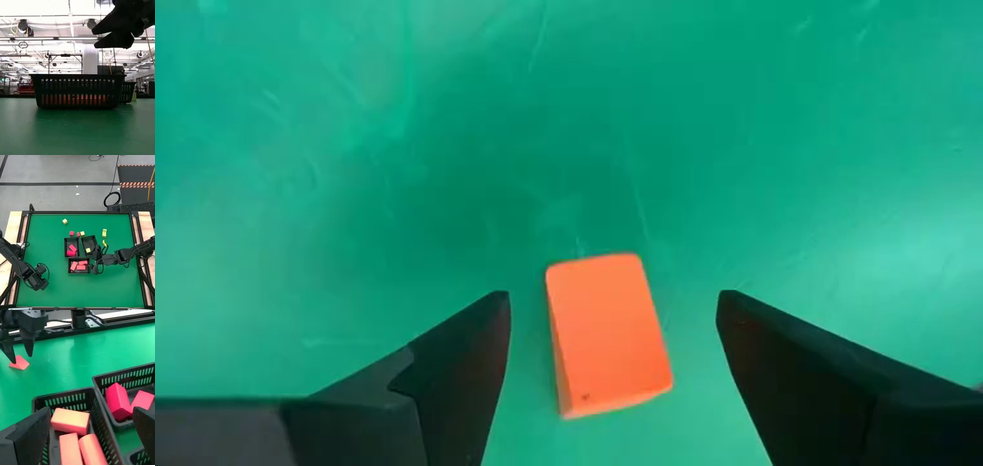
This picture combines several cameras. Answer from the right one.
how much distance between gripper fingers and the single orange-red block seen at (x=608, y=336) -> Approximately 21 millimeters.
